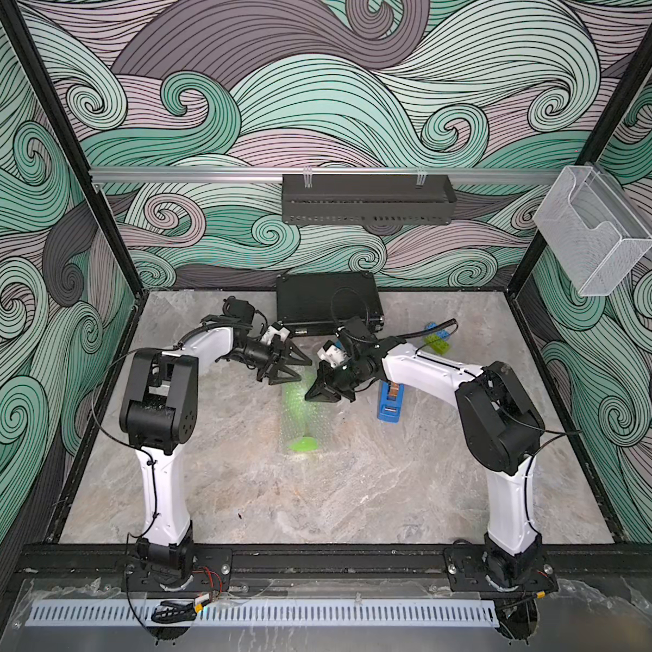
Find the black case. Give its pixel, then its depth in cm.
(329, 308), 81.8 cm
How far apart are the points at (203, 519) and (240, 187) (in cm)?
78.8
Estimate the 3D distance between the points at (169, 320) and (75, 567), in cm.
62.8
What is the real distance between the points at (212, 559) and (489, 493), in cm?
52.7
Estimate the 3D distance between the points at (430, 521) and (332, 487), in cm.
20.9
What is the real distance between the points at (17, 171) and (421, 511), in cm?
105.6
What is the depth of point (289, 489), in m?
0.85
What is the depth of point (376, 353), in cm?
71.8
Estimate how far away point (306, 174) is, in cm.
95.3
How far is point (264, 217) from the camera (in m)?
1.09
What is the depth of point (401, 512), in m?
0.82
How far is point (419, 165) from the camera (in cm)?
97.1
